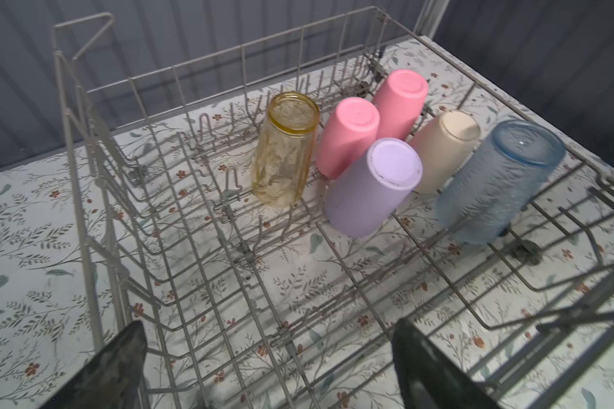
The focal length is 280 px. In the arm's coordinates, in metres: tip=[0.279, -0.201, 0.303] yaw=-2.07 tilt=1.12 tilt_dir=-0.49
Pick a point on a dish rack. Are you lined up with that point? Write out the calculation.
Dish rack: pixel (187, 245)
Spot straight below the gripper: (271, 385)
Offset right in the picture: about -0.124 m
Offset up in the picture: about 0.165 m
Picture right, in the arm's axes = (cos(yaw), sin(yaw)) = (cos(-2.07), sin(-2.07)) = (-0.479, -0.878)
Picture up, in the arm's axes = (-sin(yaw), cos(yaw)) = (0.878, -0.479)
Move = offset right * picture right + offset up * picture up = -0.124 * (-0.479, -0.878) + 0.165 * (0.878, -0.479) = (0.204, 0.030) m
Goal = tip + move = (0.279, -0.201) + (0.204, 0.030) = (0.483, -0.171) m
Length of the move = sqrt(0.204^2 + 0.030^2) = 0.206 m
Lined up (within 0.02 m)? 0.206 >= 0.02, so no
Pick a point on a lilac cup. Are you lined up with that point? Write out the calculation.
Lilac cup: pixel (381, 177)
Spot straight below the gripper: (271, 385)
Offset right in the picture: about 0.117 m
Offset up in the picture: about 0.157 m
Picture right, in the arm's axes = (cos(yaw), sin(yaw)) = (cos(-2.07), sin(-2.07)) = (-0.479, -0.878)
Picture up, in the arm's axes = (-sin(yaw), cos(yaw)) = (0.878, -0.479)
Move = offset right * picture right + offset up * picture up = 0.117 * (-0.479, -0.878) + 0.157 * (0.878, -0.479) = (0.082, -0.178) m
Goal = tip + move = (0.279, -0.201) + (0.082, -0.178) = (0.361, -0.379) m
Length of the move = sqrt(0.082^2 + (-0.178)^2) = 0.196 m
Lined up (within 0.02 m)? 0.196 >= 0.02, so no
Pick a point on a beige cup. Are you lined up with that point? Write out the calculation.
Beige cup: pixel (444, 143)
Spot straight below the gripper: (271, 385)
Offset right in the picture: about 0.225 m
Offset up in the picture: about 0.227 m
Picture right, in the arm's axes = (cos(yaw), sin(yaw)) = (cos(-2.07), sin(-2.07)) = (-0.479, -0.878)
Picture up, in the arm's axes = (-sin(yaw), cos(yaw)) = (0.878, -0.479)
Move = offset right * picture right + offset up * picture up = 0.225 * (-0.479, -0.878) + 0.227 * (0.878, -0.479) = (0.092, -0.306) m
Goal = tip + move = (0.279, -0.201) + (0.092, -0.306) = (0.371, -0.507) m
Length of the move = sqrt(0.092^2 + (-0.306)^2) = 0.320 m
Lined up (within 0.02 m)? 0.320 >= 0.02, so no
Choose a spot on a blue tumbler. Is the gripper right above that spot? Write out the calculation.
Blue tumbler: pixel (512, 163)
Spot straight below the gripper: (271, 385)
Offset right in the picture: about 0.254 m
Offset up in the picture: about 0.167 m
Picture right, in the arm's axes = (cos(yaw), sin(yaw)) = (cos(-2.07), sin(-2.07)) = (-0.479, -0.878)
Picture up, in the arm's axes = (-sin(yaw), cos(yaw)) = (0.878, -0.479)
Move = offset right * picture right + offset up * picture up = 0.254 * (-0.479, -0.878) + 0.167 * (0.878, -0.479) = (0.025, -0.303) m
Goal = tip + move = (0.279, -0.201) + (0.025, -0.303) = (0.304, -0.504) m
Length of the move = sqrt(0.025^2 + (-0.303)^2) = 0.304 m
Lined up (within 0.02 m)? 0.304 >= 0.02, so no
